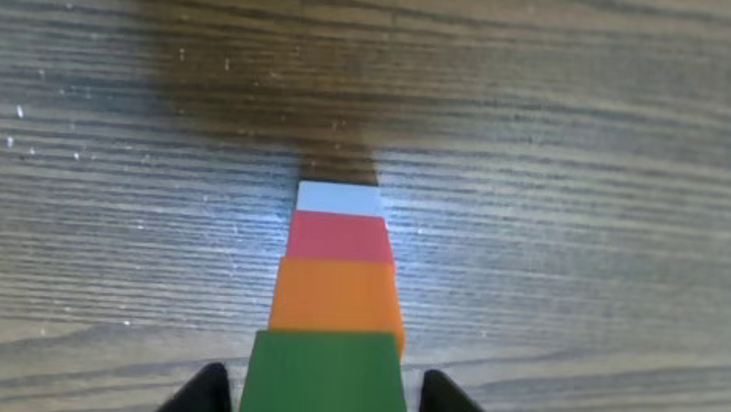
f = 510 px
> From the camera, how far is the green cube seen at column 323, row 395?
3 inches.
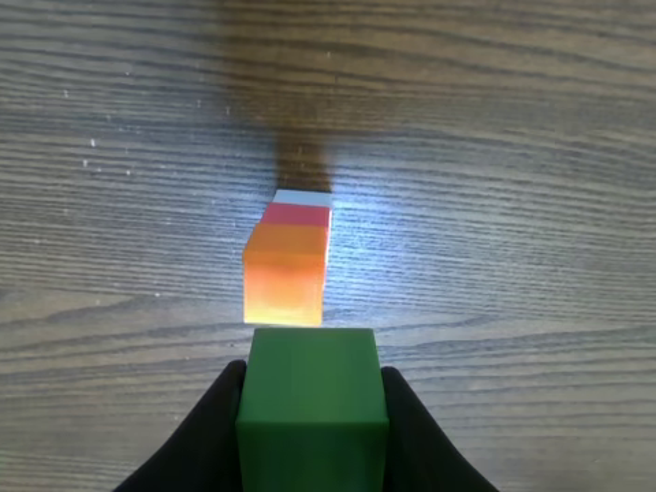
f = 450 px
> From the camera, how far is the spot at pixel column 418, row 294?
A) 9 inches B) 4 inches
A) 9 inches
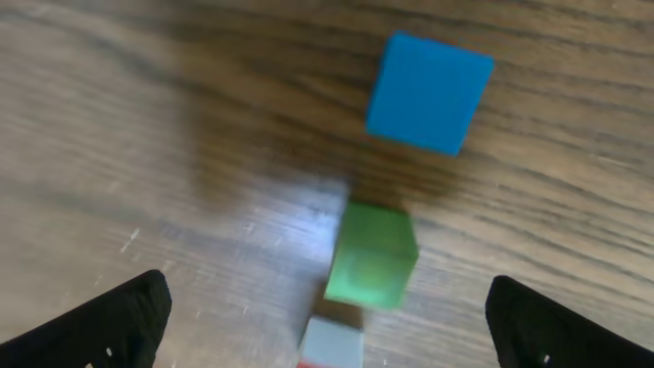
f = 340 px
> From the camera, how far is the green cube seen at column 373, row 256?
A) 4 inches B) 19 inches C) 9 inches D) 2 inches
A) 4 inches
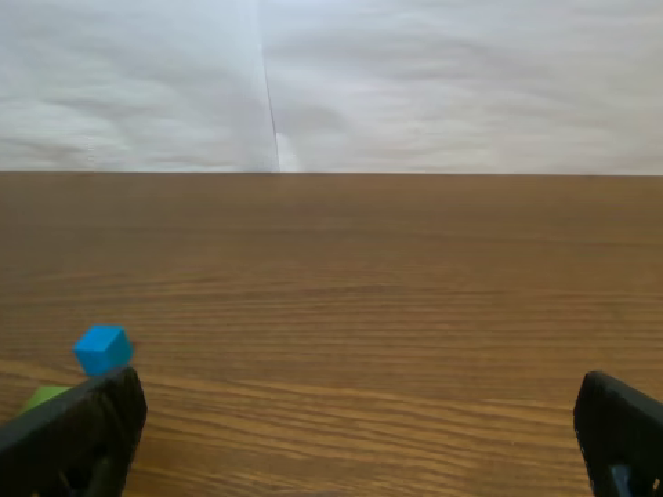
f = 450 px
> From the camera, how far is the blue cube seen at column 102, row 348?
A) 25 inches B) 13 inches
B) 13 inches
